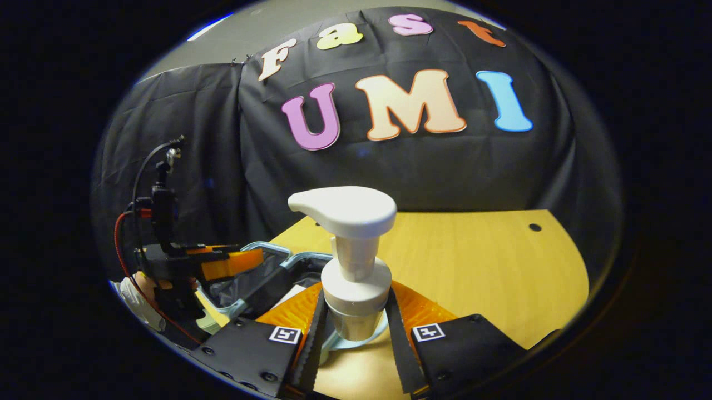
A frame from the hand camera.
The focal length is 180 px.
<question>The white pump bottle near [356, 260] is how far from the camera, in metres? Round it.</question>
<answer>0.09 metres</answer>
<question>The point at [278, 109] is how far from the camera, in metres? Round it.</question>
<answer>0.74 metres</answer>
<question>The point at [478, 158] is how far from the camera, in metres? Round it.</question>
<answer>0.55 metres</answer>
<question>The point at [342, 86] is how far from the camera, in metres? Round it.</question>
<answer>0.61 metres</answer>
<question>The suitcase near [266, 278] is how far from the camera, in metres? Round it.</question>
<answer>0.37 metres</answer>
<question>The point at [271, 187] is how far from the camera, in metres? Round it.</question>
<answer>0.95 metres</answer>
